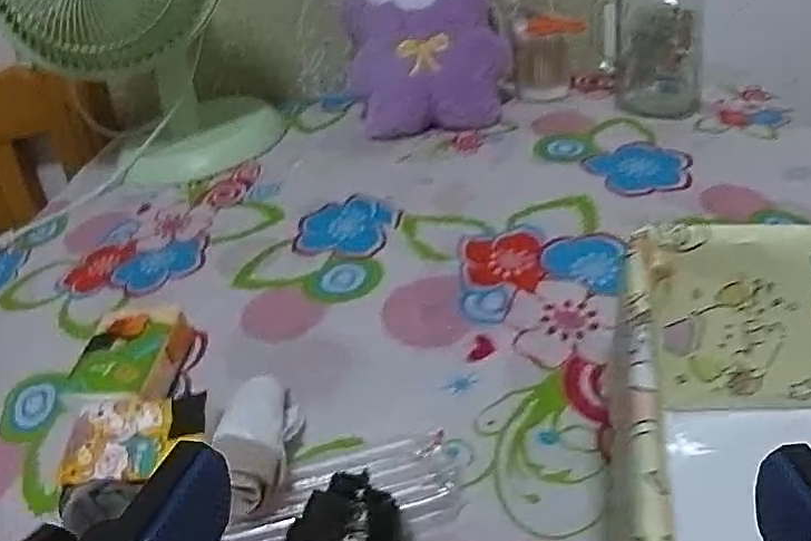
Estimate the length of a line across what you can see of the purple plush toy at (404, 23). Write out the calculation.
True size ≈ 12.7 cm
Edge pixels: (348, 30), (490, 15)
Size in pixels = √((490 − 348)² + (30 − 15)²) = 143 px
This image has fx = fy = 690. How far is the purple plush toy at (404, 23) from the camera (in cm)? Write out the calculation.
Distance from the camera = focal length × true size / size in pixels = 690 × 12.7 / 143 = 61.3 cm
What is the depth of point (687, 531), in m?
0.233
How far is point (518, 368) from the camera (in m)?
0.330
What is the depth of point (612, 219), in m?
0.444
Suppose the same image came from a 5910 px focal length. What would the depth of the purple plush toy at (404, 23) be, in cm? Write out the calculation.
Distance from the camera = focal length × true size / size in pixels = 5910 × 12.7 / 143 = 524.9 cm
